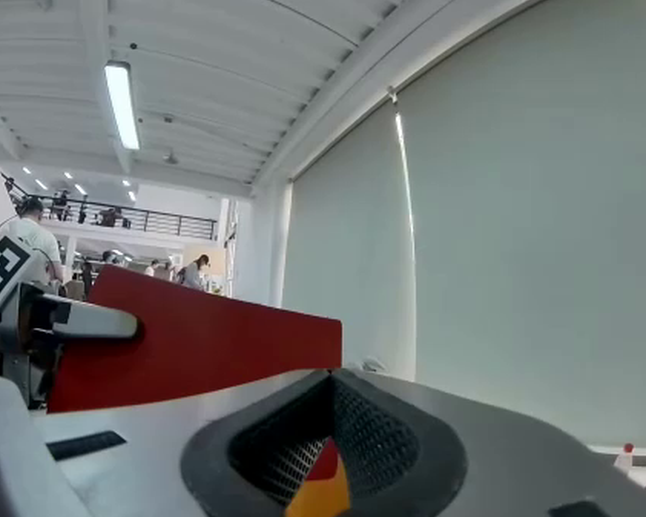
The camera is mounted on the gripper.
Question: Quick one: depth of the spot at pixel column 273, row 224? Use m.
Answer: 2.709 m.

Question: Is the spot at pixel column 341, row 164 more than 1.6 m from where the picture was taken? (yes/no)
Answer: Yes.

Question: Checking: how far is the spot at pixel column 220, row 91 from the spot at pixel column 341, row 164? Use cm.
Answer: ~133.1 cm

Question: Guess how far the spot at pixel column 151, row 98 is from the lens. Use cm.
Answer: Close to 170.2 cm.

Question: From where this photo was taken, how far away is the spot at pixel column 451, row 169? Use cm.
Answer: Roughly 106.5 cm.

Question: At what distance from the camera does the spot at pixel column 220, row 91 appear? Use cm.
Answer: I'd say 176.4 cm.

